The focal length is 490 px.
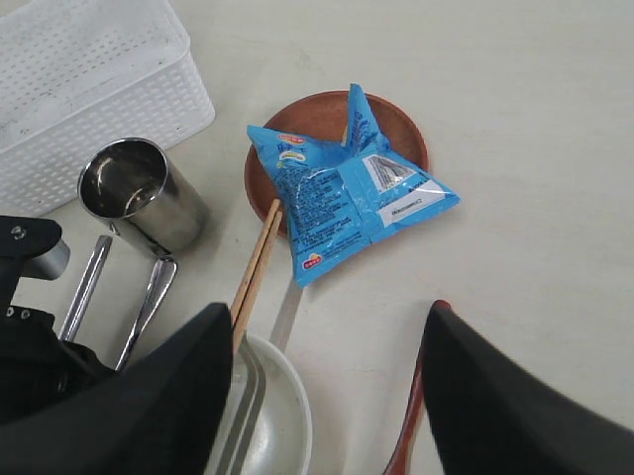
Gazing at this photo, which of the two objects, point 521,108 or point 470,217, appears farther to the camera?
point 521,108

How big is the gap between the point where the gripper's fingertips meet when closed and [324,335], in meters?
0.242

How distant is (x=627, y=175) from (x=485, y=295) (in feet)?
0.478

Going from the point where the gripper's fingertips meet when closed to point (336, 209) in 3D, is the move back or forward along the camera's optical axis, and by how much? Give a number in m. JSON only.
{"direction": "forward", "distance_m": 0.220}

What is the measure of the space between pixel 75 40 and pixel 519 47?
1.348 ft

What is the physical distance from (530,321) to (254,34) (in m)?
0.370

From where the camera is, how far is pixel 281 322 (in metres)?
0.365

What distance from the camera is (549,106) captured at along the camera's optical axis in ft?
1.342

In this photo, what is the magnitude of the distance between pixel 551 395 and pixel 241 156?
38.2 cm

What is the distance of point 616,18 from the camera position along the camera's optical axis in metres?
0.437

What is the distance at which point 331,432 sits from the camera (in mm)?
328

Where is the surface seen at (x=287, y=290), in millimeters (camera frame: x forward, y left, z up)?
(376, 22, -56)

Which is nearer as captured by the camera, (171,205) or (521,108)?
(171,205)

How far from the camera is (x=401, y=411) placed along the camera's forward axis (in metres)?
0.327

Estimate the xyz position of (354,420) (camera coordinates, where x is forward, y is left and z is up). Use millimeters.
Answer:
(329, -25, -136)

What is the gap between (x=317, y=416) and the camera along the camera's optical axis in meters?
0.334

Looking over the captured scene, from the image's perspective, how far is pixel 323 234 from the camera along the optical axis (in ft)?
1.124

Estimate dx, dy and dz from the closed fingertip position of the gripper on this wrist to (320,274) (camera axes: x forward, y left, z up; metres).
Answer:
(0.233, -0.001, -0.008)

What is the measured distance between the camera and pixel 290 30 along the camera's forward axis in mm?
494

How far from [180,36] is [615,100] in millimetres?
355

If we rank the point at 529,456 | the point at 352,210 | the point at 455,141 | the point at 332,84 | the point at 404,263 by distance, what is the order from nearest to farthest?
the point at 529,456 → the point at 352,210 → the point at 404,263 → the point at 455,141 → the point at 332,84

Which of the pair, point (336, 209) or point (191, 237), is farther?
point (191, 237)

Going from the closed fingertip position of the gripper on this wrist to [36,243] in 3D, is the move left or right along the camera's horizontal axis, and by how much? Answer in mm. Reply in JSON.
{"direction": "left", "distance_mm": 138}

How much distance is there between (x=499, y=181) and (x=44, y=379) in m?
0.334

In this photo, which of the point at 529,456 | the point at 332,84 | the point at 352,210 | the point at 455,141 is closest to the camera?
the point at 529,456

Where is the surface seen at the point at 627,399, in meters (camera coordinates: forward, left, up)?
(0.310, -0.196, -0.115)

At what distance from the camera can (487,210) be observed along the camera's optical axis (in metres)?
0.378
